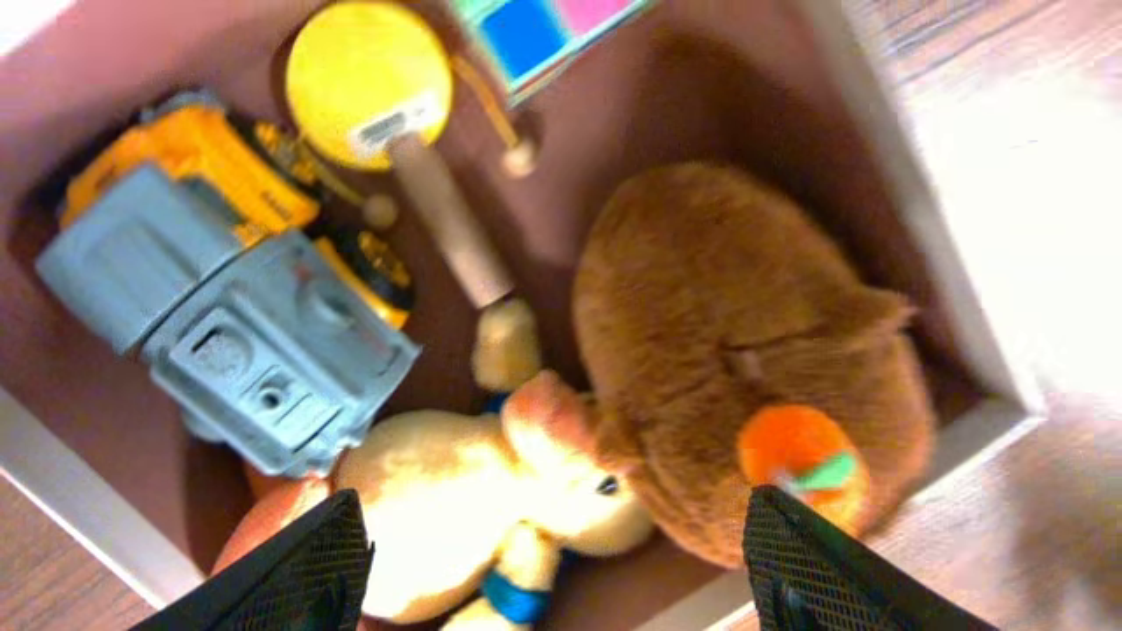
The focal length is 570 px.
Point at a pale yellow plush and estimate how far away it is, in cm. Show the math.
Location: (481, 488)
Endpoints: (462, 416), (512, 582)
Size in pixels = sqrt((512 - 462)^2 + (582 - 416)^2) = 173 px
True size ≈ 5.3 cm
Distance = focal length * true size / size in pixels = 570 * 5.3 / 173 = 17.5 cm
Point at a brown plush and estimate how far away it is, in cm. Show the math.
Location: (733, 323)
Endpoints: (595, 389), (905, 323)
Size in pixels = sqrt((905 - 595)^2 + (389 - 323)^2) = 317 px
True size ≈ 7.2 cm
Distance = focal length * true size / size in pixels = 570 * 7.2 / 317 = 12.9 cm
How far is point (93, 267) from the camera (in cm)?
12.6
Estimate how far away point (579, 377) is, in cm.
21.4
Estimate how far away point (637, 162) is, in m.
0.196
